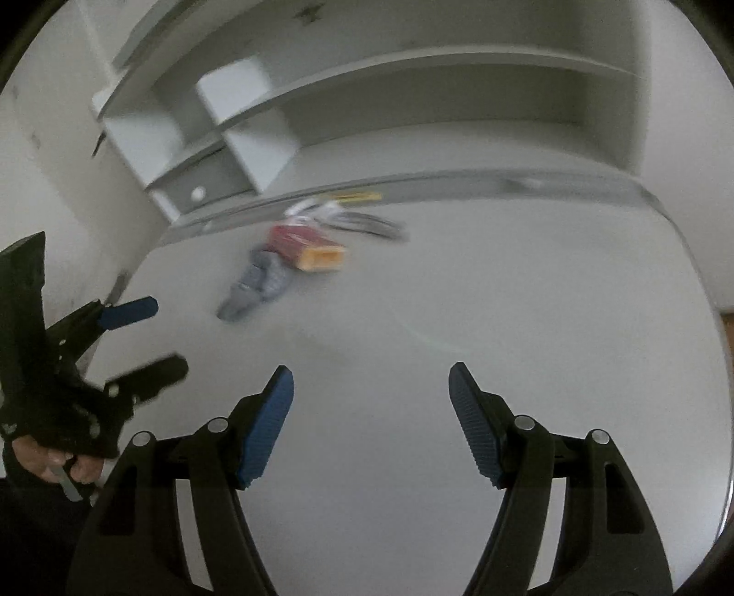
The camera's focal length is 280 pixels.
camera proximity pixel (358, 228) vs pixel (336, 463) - Pixel (336, 463)
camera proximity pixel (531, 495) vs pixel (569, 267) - Pixel (531, 495)
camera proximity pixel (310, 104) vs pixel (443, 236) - Pixel (443, 236)
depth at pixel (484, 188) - 23.3 centimetres
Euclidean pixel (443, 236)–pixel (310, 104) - 34.8 centimetres
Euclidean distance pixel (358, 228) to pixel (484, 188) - 12.5 centimetres
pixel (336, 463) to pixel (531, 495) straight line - 11.6 centimetres
